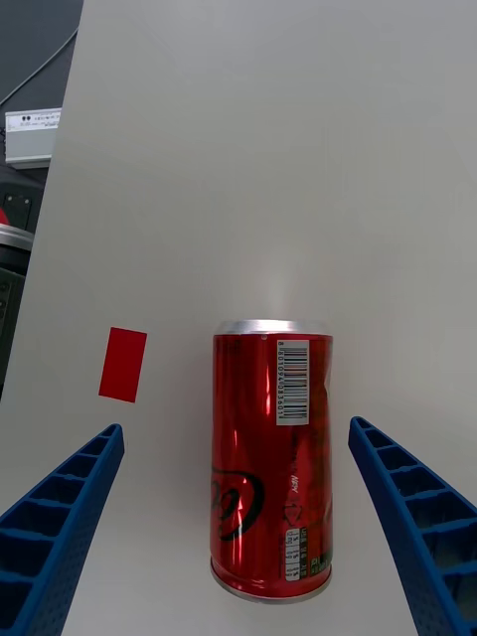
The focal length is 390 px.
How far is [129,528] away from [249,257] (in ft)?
0.49

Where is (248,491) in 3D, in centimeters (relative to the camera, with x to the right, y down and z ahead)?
(0.4, 6.5, 14.6)

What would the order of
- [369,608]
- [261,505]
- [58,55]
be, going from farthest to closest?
[58,55], [369,608], [261,505]

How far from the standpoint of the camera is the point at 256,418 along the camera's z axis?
5.79 inches

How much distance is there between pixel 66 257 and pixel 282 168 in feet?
0.40

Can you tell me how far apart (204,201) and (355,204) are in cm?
8.0

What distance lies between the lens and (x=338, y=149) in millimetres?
207

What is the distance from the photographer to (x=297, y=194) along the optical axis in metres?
0.20

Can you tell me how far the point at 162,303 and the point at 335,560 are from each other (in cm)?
15.6

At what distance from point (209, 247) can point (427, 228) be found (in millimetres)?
115

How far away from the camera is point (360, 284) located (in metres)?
0.20

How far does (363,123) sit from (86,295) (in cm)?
17.3

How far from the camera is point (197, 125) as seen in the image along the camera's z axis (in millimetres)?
208

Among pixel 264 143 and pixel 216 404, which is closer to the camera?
pixel 216 404

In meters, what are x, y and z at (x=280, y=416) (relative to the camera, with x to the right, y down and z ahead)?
(0.016, 0.037, 0.146)

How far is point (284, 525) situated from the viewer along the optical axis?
0.14 meters

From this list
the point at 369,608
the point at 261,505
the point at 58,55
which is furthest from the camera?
the point at 58,55

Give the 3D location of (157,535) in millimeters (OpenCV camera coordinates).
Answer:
(-40, 109, 194)

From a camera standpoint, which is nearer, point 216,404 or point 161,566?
point 216,404

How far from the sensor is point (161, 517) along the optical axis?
19.4cm

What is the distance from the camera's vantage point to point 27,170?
3.580 feet

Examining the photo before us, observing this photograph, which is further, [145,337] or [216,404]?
[145,337]

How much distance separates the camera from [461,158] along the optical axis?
20.7 cm
